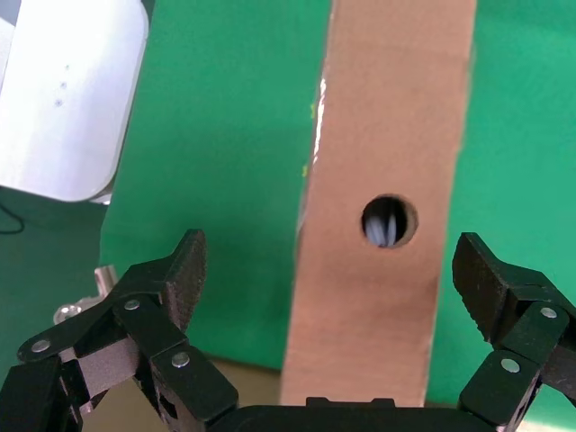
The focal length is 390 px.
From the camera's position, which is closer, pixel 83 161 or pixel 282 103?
pixel 282 103

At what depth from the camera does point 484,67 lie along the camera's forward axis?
0.40m

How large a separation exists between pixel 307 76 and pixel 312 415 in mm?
375

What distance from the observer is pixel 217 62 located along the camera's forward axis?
0.41 metres

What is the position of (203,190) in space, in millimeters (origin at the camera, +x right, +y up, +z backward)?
(-86, 26, -407)

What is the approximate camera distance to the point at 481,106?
39.4 cm

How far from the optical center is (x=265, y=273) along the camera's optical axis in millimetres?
397

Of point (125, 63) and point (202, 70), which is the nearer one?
point (202, 70)

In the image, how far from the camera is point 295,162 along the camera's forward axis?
0.40 metres

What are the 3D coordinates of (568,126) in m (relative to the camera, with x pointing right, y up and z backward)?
(0.286, 0.092, -0.385)

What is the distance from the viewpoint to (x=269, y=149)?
0.40 meters

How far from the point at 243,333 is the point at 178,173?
17.7cm

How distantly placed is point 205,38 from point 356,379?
1.261 ft

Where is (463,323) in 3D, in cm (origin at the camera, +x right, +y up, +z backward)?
(17.8, -10.8, -38.5)

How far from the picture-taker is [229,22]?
0.41 metres

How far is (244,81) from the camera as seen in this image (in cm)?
40.6

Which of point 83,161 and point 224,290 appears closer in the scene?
point 224,290

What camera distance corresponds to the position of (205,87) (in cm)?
41.0

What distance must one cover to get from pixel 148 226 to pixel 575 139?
446 mm

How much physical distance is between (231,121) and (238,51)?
7.3 cm

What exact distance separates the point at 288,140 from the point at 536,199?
0.26m
